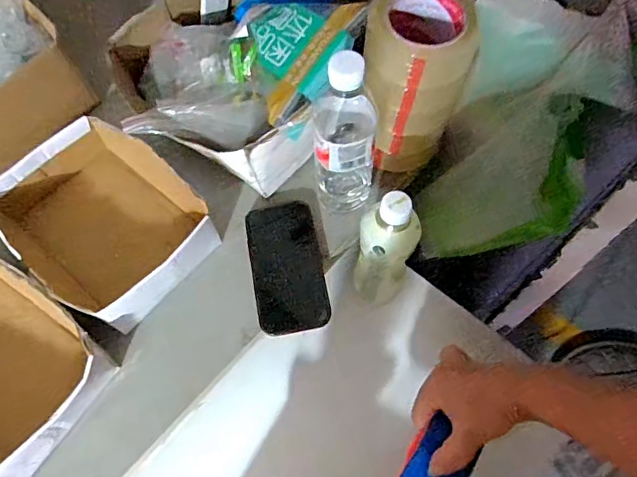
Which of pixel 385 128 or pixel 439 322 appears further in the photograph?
pixel 439 322

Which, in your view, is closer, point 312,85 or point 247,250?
point 312,85

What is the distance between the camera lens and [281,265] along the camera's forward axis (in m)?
0.573

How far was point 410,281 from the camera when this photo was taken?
2.124 ft

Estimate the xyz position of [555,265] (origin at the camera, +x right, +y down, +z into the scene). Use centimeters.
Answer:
(33.8, 3.9, 68.5)

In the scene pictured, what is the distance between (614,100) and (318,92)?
0.880ft

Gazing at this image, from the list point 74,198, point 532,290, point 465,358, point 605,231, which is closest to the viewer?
point 465,358

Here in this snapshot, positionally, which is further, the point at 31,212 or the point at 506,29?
the point at 31,212

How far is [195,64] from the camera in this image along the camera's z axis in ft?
2.046

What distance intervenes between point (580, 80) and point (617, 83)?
2.9 cm

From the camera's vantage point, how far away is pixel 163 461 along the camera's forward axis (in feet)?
1.850

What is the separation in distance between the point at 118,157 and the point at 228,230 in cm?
20.0

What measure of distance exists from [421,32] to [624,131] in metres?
0.235

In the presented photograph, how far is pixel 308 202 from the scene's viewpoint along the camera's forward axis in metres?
0.603

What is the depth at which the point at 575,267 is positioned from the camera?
0.661m

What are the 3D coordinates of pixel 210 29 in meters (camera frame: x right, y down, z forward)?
(-0.156, -0.302, 0.682)

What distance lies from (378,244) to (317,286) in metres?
0.103

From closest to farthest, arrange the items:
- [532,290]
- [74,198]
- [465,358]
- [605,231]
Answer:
1. [465,358]
2. [605,231]
3. [74,198]
4. [532,290]

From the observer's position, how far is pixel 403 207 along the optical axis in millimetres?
464

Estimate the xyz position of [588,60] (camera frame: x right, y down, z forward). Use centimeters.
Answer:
(22.9, -15.2, 40.7)

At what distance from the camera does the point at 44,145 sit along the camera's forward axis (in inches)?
23.41

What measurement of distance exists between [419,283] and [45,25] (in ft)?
1.983

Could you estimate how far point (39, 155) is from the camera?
0.592 metres
